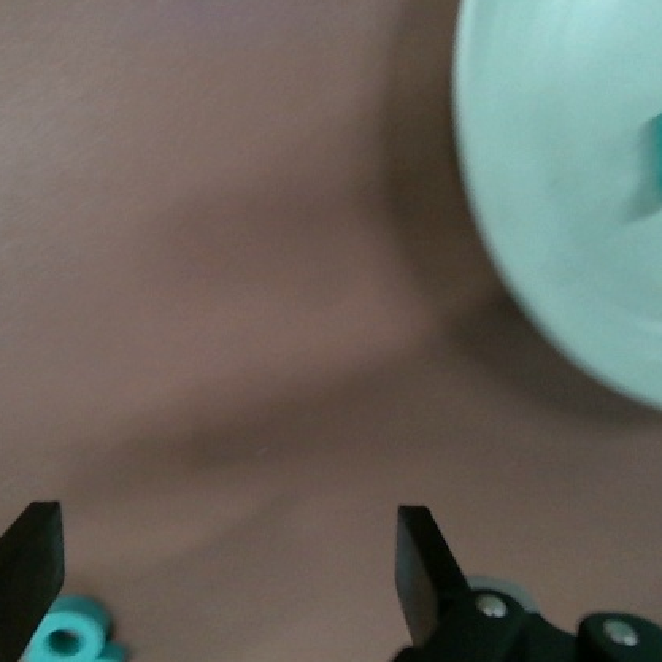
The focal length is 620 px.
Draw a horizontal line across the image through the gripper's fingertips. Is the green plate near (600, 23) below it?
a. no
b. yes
a
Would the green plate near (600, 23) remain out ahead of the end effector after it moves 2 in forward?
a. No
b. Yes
a
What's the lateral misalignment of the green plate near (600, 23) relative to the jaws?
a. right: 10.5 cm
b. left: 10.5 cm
a
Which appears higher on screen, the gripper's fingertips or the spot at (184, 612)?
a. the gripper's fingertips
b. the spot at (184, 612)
a
